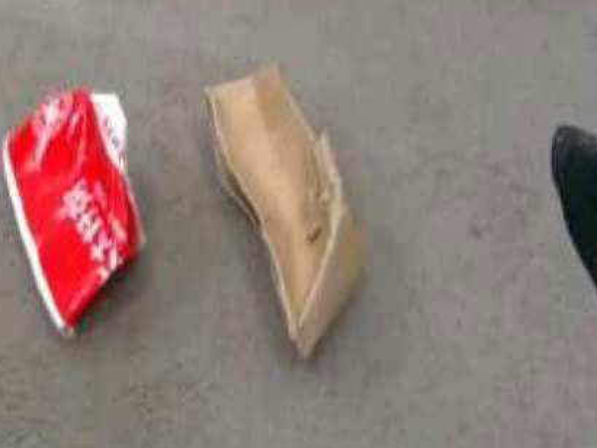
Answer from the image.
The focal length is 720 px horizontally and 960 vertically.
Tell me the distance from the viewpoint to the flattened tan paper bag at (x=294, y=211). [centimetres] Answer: 52.2 centimetres
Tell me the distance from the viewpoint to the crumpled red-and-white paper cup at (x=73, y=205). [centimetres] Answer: 51.5 centimetres
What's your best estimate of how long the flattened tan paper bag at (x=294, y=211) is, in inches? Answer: 7.3 inches
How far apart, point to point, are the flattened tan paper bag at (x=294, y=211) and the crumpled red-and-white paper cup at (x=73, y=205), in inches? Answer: 6.3 inches
